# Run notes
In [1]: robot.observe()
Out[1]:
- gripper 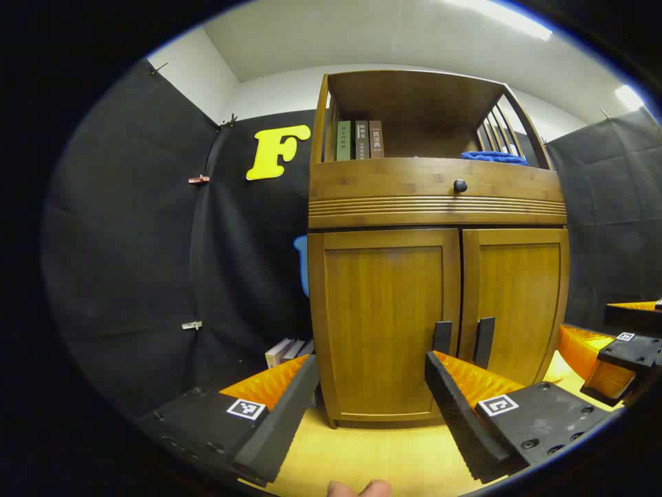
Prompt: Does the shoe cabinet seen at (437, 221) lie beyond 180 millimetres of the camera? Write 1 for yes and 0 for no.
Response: 1

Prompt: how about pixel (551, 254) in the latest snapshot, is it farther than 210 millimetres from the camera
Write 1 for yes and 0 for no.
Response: 1

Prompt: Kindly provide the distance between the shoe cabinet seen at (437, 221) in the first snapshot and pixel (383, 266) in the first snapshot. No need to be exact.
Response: 135 millimetres

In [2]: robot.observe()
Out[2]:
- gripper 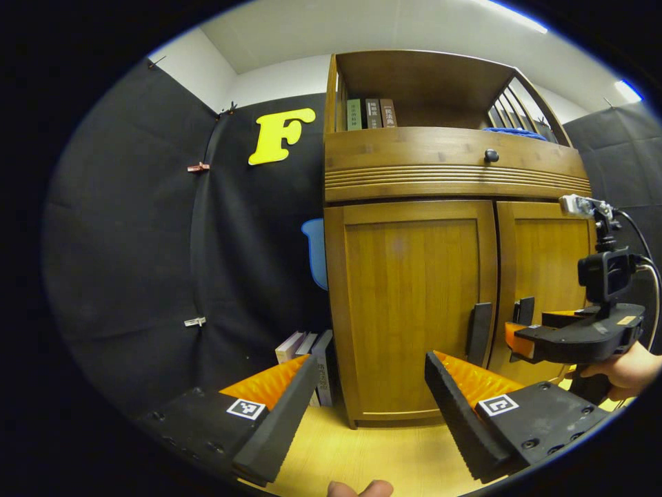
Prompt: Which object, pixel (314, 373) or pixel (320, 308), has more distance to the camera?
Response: Pixel (320, 308)

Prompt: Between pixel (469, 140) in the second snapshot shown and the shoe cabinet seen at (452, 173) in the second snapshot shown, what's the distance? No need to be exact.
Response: 94 millimetres

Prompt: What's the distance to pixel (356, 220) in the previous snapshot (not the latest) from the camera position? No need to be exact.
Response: 390 millimetres

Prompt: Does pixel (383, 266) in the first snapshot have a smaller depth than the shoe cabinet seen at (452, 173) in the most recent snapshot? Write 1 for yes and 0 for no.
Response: 0

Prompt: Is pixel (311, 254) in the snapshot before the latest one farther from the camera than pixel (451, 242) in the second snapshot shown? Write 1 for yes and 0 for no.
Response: 1

